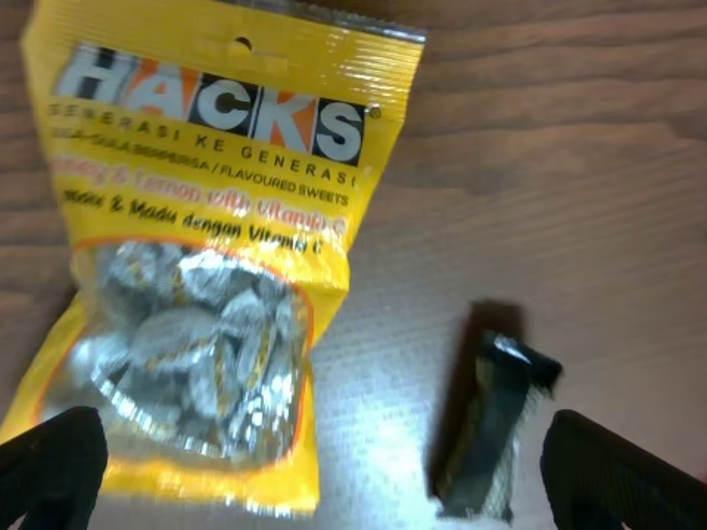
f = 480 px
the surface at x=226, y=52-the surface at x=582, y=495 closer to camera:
surface at x=582, y=495
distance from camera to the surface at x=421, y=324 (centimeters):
18.5
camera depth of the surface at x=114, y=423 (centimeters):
13.9
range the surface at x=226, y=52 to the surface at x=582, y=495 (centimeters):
13.7
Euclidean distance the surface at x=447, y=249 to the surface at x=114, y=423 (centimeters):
12.6
